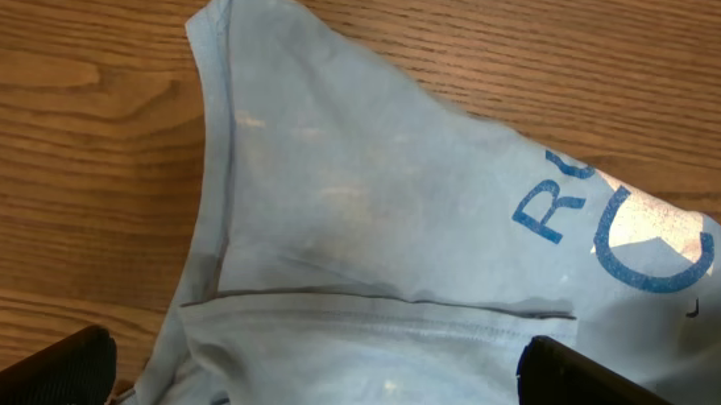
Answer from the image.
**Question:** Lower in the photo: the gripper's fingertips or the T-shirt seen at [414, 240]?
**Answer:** The gripper's fingertips are lower in the photo.

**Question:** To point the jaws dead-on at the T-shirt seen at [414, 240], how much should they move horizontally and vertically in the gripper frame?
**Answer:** It's 4.7 cm right and 4.1 cm down.

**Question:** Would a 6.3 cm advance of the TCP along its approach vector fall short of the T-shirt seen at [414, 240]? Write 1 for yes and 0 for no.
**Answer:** 1

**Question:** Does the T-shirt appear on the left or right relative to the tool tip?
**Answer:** Right for the T-shirt.

